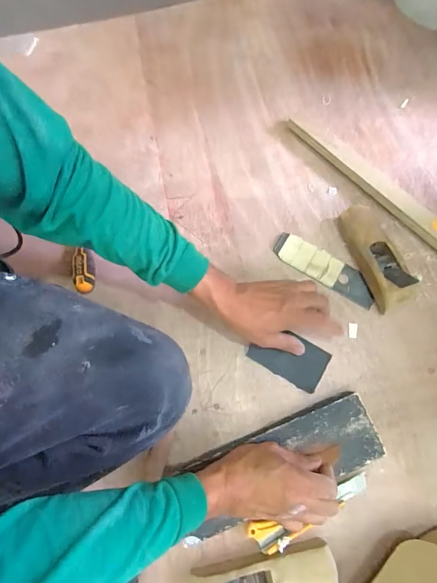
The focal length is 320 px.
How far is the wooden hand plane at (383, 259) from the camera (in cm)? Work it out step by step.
Opposite edges: (342, 211), (403, 301)
Physical span ≈ 16.7 cm
Span in pixels = √((403 - 342)² + (301 - 211)²) = 109 px
Distance = focal length · physical span / span in pixels = 320 · 16.7 / 109 = 49.0 cm
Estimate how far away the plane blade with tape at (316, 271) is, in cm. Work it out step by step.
Opposite edges: (273, 245), (373, 300)
Physical span ≈ 18.5 cm
Span in pixels = √((373 - 273)² + (300 - 245)²) = 114 px
Distance = focal length · physical span / span in pixels = 320 · 18.5 / 114 = 51.9 cm
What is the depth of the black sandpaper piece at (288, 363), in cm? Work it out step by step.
Opposite edges: (250, 344), (318, 384)
Physical span ≈ 12.0 cm
Span in pixels = √((318 - 250)² + (384 - 344)²) = 79 px
Distance = focal length · physical span / span in pixels = 320 · 12.0 / 79 = 48.6 cm
